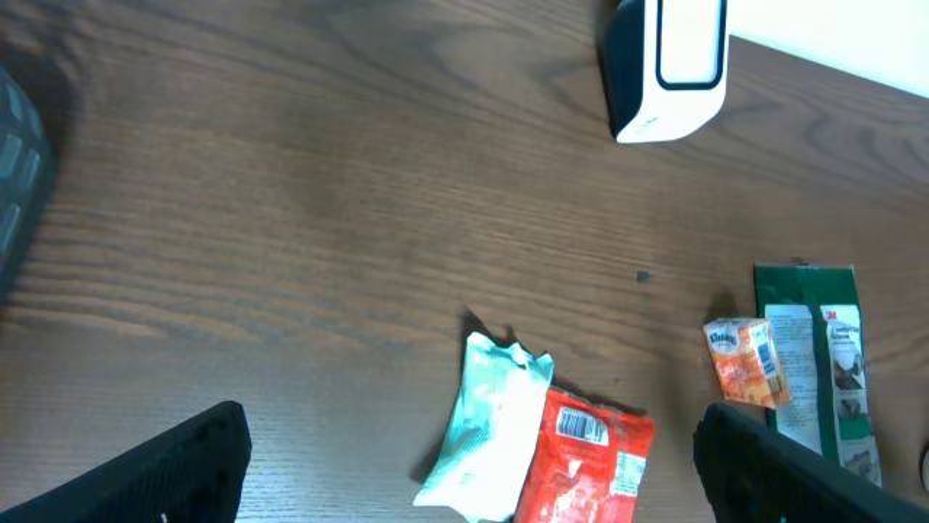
1. For the TCP to reach the red snack bag at column 595, row 438, what translation is needed in the TCP frame?
You'd move 9.9 centimetres right, 21.1 centimetres down and 19.7 centimetres forward.
